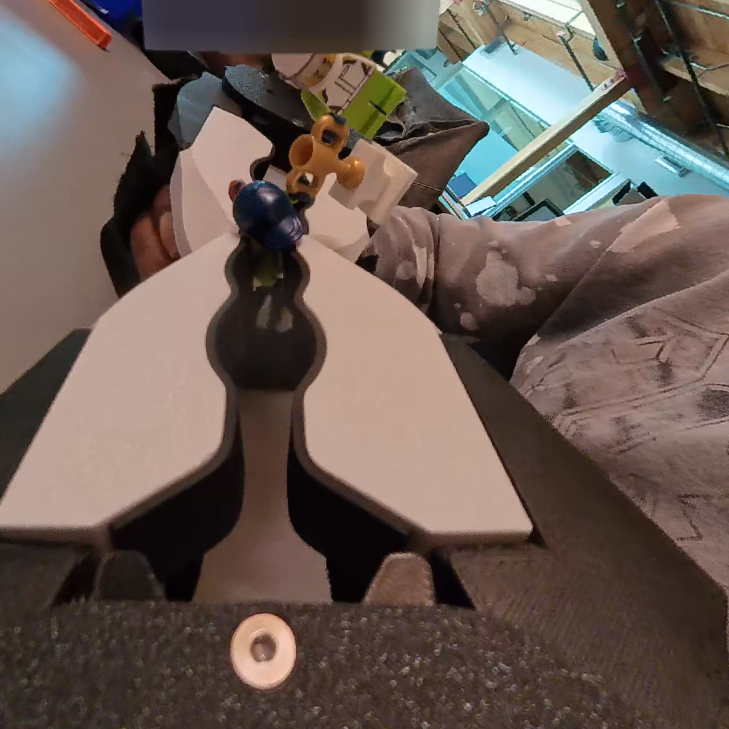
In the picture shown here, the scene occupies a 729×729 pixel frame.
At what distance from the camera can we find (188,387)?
8.1cm

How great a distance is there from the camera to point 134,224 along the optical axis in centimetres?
24.1

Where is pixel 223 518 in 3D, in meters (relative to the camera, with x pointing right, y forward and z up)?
(-0.021, 0.078, -0.021)

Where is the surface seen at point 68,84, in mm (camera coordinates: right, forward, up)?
(-231, 356, 218)

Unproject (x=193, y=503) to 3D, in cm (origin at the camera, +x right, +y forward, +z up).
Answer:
(-2.2, 6.9, -1.7)

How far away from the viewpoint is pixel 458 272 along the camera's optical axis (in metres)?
0.438

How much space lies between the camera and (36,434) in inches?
2.74

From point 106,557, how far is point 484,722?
1.56 inches

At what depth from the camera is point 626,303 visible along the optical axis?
37.9 cm

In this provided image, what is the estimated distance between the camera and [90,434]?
0.071 meters

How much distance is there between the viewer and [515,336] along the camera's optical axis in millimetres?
435

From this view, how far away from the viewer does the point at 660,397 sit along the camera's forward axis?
1.031ft

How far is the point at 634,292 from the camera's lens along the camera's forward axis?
37.6 cm
